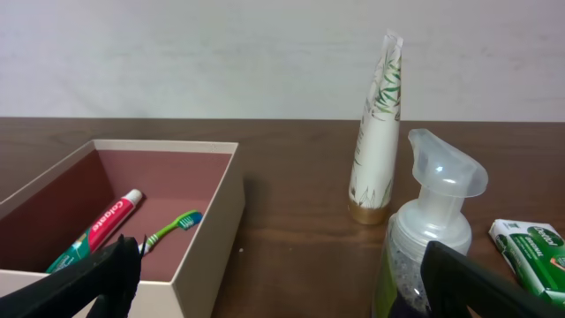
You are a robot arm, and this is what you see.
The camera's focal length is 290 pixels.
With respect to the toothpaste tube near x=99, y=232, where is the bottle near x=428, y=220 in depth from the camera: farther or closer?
closer
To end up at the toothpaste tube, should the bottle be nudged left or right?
left
